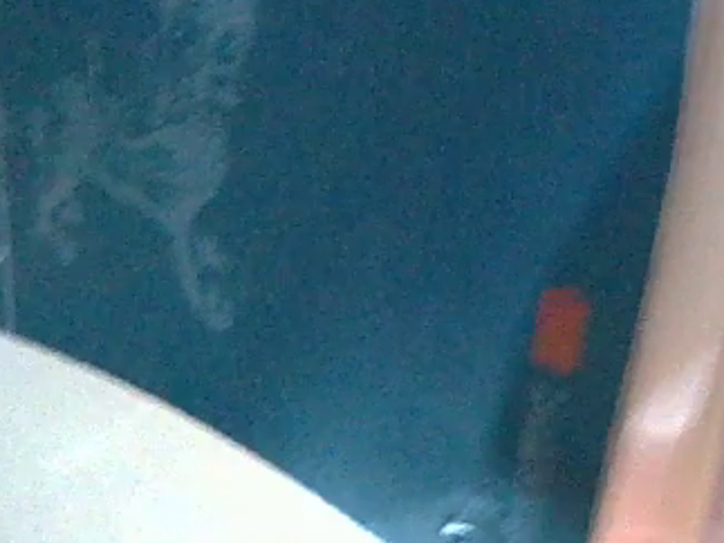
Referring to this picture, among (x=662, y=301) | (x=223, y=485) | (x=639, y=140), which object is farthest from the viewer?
(x=223, y=485)

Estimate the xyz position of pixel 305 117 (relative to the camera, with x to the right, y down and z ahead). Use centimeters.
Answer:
(-0.7, -1.9, 10.8)

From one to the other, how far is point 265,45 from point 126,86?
0.091 ft

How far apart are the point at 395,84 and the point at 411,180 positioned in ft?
0.035

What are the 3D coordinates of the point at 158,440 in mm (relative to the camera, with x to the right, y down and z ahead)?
(-36, 30, 160)

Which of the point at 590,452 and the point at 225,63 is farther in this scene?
the point at 225,63

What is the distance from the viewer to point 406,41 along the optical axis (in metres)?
0.096

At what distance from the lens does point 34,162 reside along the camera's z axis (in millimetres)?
143

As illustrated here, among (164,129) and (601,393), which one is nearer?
(601,393)

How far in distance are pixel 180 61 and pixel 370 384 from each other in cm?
4.9

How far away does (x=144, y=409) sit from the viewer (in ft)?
0.523

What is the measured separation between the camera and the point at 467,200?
9.4 cm

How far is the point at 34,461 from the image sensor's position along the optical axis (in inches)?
7.18

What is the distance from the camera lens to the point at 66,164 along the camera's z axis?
13.9 cm

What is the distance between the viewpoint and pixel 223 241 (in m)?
0.123

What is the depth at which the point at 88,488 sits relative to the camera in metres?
0.175

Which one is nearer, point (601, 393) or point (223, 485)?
point (601, 393)

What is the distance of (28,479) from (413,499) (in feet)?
0.354

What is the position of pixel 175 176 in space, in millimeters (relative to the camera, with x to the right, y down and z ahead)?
(-26, -13, 125)

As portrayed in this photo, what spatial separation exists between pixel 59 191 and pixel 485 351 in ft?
0.256

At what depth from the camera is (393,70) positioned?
0.321 feet

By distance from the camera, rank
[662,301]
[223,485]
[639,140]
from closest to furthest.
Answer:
[639,140] → [662,301] → [223,485]
